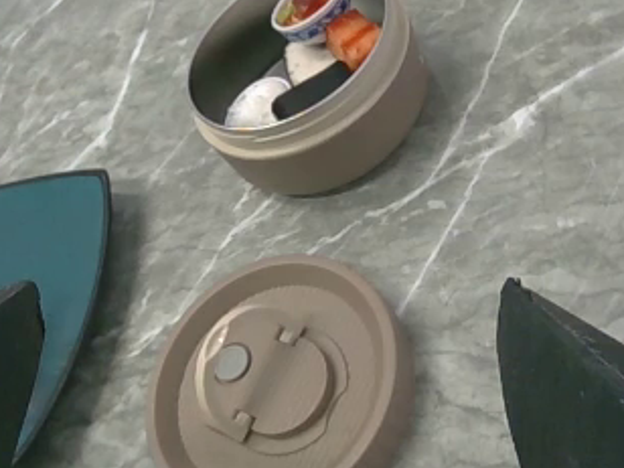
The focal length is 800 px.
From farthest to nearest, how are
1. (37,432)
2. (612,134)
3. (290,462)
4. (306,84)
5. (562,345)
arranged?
(37,432) > (306,84) > (612,134) > (290,462) > (562,345)

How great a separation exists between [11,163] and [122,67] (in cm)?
9.9

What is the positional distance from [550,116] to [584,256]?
0.075 m

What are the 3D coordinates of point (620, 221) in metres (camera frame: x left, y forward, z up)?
(-0.122, 0.317, 0.005)

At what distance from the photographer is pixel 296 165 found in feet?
1.187

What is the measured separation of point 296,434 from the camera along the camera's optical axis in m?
0.313

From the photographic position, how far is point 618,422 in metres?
0.094

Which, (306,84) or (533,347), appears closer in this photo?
(533,347)

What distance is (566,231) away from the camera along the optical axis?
1.065 ft

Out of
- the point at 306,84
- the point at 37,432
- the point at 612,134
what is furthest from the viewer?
the point at 37,432

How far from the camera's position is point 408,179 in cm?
37.4

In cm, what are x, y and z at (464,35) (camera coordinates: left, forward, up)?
(-7.9, 40.9, 10.3)

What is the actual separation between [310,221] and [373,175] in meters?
0.038

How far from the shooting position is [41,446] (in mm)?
384

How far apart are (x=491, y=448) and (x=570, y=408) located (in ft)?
0.629

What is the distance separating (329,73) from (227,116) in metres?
0.067

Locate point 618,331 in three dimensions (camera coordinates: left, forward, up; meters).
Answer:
(-0.112, 0.294, -0.035)

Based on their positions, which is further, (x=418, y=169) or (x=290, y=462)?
(x=418, y=169)

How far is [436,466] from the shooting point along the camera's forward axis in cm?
29.7

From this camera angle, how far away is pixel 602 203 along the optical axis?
0.325 m

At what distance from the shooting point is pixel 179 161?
453mm

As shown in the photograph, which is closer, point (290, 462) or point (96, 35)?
point (290, 462)

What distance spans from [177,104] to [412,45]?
175mm
